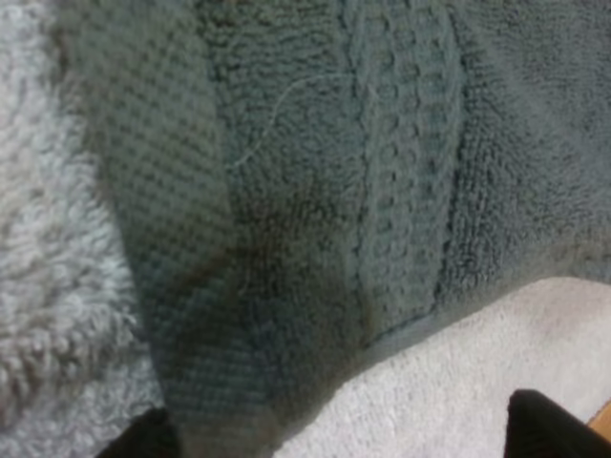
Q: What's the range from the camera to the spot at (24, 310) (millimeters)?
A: Close to 80 millimeters.
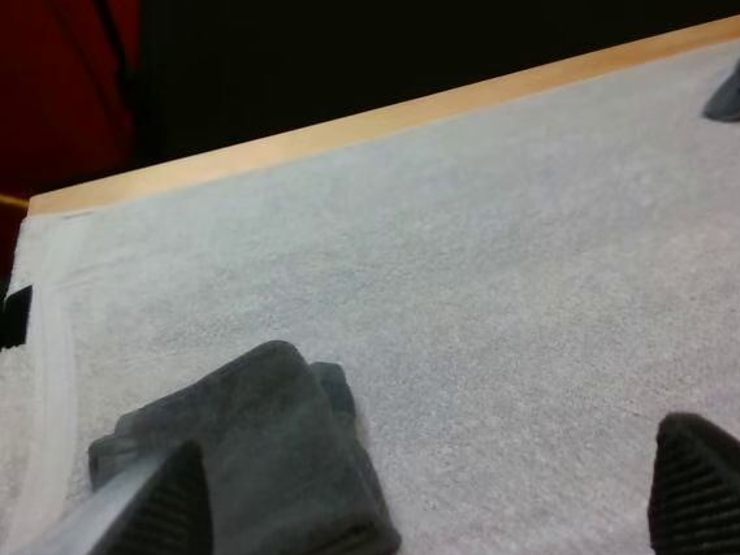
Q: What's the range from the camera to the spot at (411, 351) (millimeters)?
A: Close to 545 millimeters.
